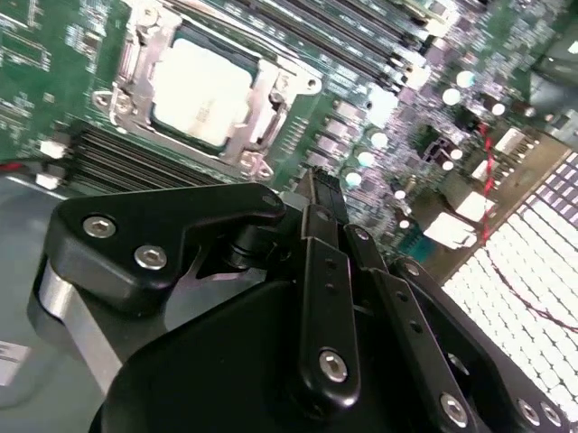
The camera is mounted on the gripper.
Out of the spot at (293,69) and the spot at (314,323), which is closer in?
The spot at (314,323), it seems.
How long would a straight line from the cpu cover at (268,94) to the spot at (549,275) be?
Approximately 15.0 centimeters.
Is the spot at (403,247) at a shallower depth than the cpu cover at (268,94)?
no
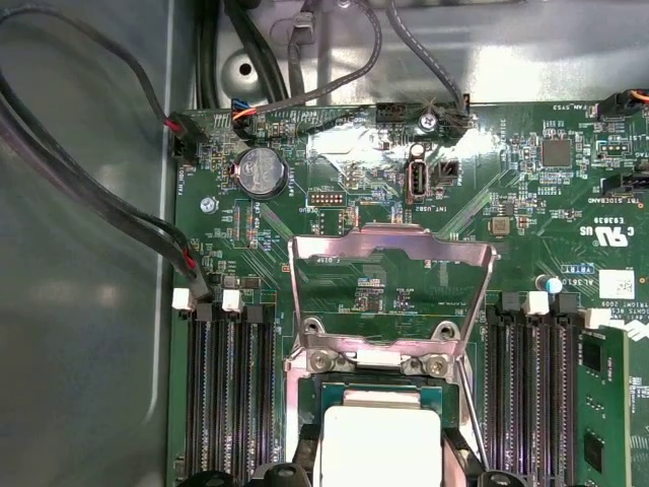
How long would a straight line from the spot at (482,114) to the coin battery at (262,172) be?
Approximately 9.5 centimeters.
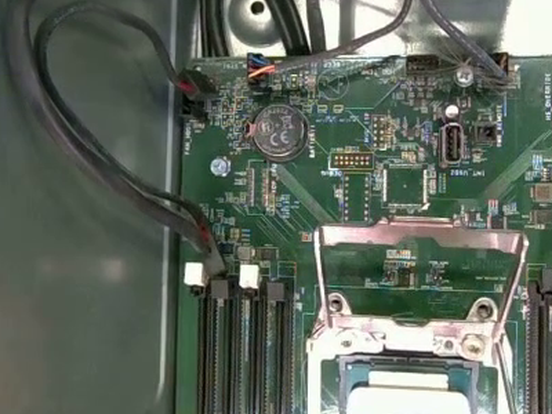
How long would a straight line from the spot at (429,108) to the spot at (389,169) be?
Approximately 2.7 centimeters.
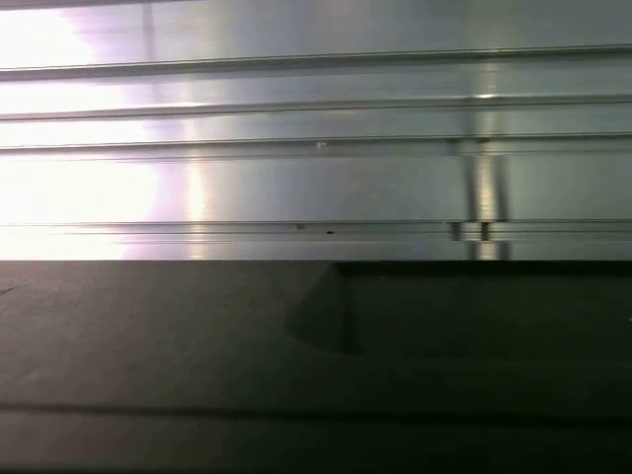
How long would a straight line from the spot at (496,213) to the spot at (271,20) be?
Approximately 14.1 centimeters.
